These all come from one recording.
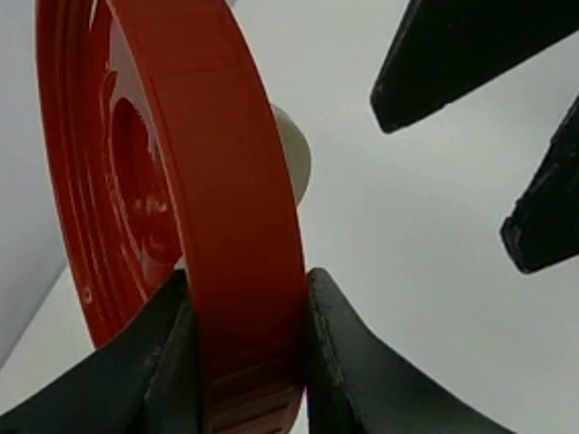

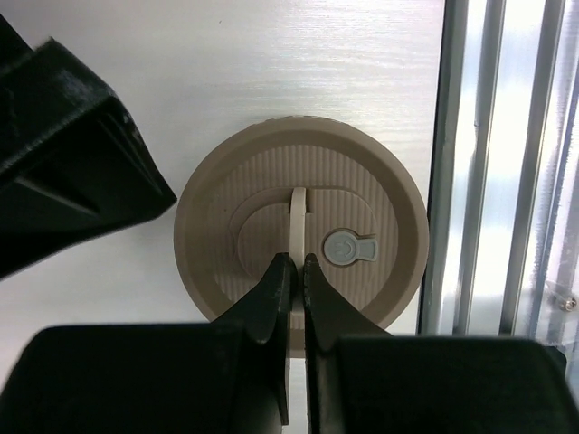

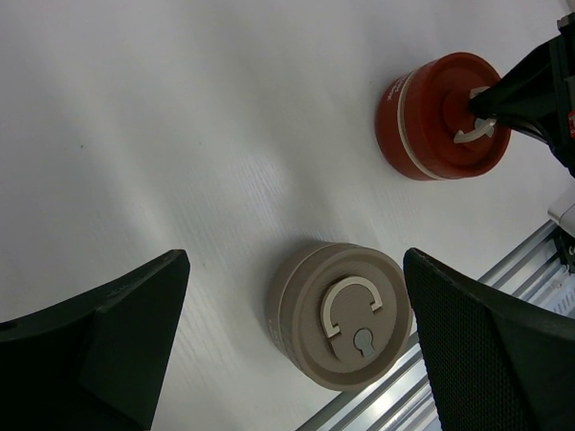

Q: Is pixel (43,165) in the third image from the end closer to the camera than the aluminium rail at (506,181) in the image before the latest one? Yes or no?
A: no
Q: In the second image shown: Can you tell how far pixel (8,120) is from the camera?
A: 6.7 cm
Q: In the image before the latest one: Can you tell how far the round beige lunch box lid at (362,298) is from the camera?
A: 16.9 cm
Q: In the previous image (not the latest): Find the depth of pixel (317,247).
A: 16.0 cm
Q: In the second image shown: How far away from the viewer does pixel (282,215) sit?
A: 15.7 cm
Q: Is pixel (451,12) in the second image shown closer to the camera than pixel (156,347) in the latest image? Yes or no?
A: no
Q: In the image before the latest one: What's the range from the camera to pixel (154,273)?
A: 19.1 cm
